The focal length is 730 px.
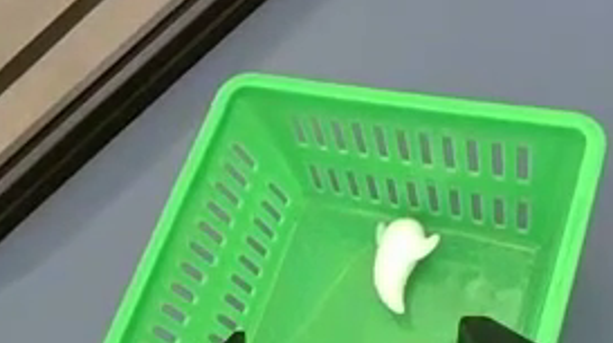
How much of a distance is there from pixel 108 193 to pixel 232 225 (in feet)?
0.290

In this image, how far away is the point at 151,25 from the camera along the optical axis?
1.053 ft

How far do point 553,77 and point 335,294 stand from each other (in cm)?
10.9

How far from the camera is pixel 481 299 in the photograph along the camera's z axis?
23.1 cm

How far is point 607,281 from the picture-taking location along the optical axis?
0.225 m

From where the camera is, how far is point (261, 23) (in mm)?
323

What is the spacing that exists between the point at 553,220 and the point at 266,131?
0.093m

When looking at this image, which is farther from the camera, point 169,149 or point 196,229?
point 169,149

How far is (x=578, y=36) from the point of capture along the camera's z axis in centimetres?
27.1

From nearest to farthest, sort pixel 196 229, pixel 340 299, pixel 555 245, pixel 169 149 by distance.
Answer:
pixel 555 245, pixel 196 229, pixel 340 299, pixel 169 149

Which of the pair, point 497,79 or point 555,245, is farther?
point 497,79

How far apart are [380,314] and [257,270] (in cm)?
4.5

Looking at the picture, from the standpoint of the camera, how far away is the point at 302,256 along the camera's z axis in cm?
25.7

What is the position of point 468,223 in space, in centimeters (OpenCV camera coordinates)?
(5.2, 1.7, 23.9)

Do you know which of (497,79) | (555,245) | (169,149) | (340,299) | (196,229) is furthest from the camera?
(169,149)

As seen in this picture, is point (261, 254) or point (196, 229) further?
point (261, 254)

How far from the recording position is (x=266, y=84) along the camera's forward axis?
226 millimetres

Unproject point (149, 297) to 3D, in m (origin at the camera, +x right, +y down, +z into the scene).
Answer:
(-0.046, 0.037, 0.207)

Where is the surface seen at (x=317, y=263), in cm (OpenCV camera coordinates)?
(0.4, 3.3, 25.4)

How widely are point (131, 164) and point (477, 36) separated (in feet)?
0.487

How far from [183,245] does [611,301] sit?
0.131m

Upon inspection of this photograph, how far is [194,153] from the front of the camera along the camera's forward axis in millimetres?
225

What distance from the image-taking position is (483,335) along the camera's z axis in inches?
3.80
